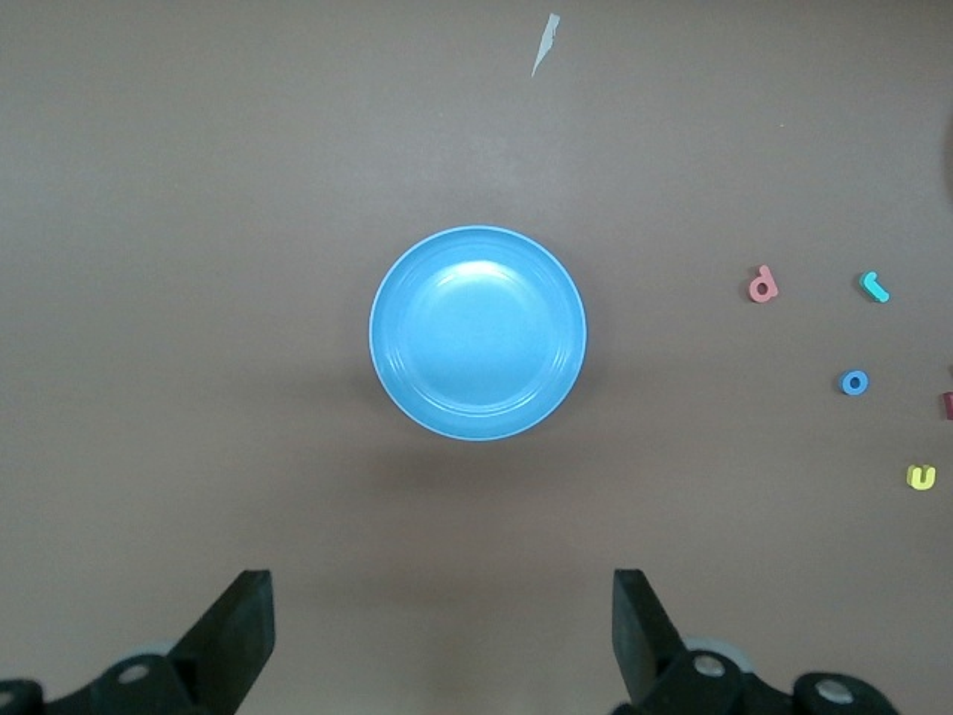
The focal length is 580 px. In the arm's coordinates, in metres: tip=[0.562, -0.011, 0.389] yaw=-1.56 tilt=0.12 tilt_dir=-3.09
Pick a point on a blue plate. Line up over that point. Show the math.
Blue plate: at (478, 316)
Where the gripper would land: (467, 343)
Offset right in the picture ~ 0.011 m
Offset up in the picture ~ 0.025 m
Picture right, in the arm's axes = (cos(yaw), sin(yaw)) = (cos(-1.56), sin(-1.56)) = (0.011, -1.000)
Picture up, in the arm's axes = (-sin(yaw), cos(yaw)) = (1.000, 0.011)
Move = offset right * picture right + offset up * picture up = 0.011 * (0.011, -1.000) + 0.025 * (1.000, 0.011) = (0.025, -0.011) m
Goal = tip + move = (0.562, -0.011) + (0.025, -0.011) = (0.587, -0.022) m
Length of the move = sqrt(0.025**2 + (-0.011)**2) = 0.027 m
Lined up already (within 0.02 m)? 0.027 >= 0.02, so no
